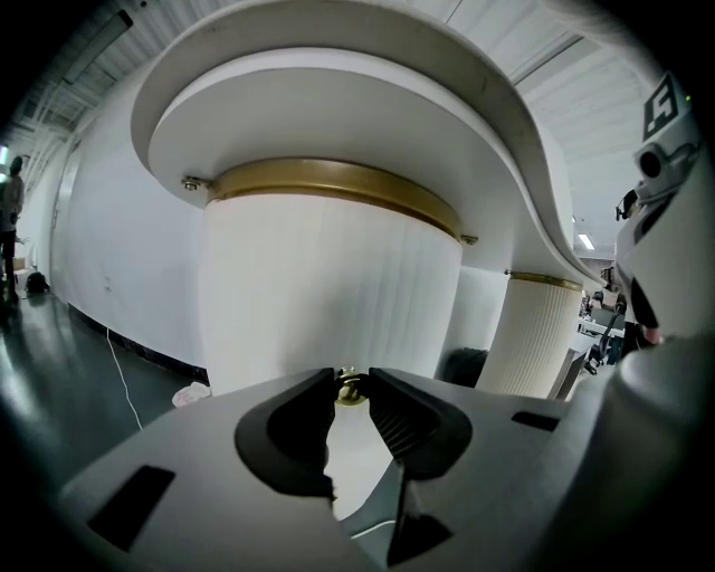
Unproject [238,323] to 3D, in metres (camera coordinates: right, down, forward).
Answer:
(-0.088, 0.029, 0.109)

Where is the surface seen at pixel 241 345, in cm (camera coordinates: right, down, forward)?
(-8.8, 4.6, 11.0)

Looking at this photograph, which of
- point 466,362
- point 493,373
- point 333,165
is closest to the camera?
point 333,165

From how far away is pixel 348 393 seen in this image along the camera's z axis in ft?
0.32

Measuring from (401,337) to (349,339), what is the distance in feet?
0.14

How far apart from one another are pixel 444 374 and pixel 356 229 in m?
0.88

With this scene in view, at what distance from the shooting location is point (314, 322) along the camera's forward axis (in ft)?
0.36

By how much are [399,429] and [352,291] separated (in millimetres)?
87

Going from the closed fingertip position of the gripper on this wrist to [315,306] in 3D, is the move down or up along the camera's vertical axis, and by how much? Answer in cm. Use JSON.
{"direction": "up", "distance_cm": 3.9}

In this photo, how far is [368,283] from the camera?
115 mm

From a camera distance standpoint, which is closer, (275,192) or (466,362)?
(275,192)

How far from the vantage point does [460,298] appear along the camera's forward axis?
65.4 centimetres

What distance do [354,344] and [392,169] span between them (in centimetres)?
13.0

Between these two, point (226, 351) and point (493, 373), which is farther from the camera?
point (493, 373)

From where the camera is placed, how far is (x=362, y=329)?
119mm

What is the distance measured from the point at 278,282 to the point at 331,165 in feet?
0.28

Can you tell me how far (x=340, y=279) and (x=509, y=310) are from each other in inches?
26.67

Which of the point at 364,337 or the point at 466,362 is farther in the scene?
the point at 466,362

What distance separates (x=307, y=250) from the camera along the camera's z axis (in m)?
0.11

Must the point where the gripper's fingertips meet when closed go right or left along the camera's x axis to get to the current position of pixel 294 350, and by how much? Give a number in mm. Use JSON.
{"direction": "left", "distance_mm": 52}

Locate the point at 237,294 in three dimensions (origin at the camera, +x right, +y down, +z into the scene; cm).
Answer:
(-8.6, 0.7, 10.7)

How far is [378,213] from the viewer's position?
11.1 centimetres

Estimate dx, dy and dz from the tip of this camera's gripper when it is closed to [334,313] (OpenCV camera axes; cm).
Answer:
(-2.3, -3.4, 0.3)

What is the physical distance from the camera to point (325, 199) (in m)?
0.10

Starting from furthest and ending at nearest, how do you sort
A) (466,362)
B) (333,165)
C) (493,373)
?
(466,362) > (493,373) > (333,165)

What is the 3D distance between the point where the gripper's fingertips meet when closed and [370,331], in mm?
22

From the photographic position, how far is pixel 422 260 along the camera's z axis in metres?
0.12
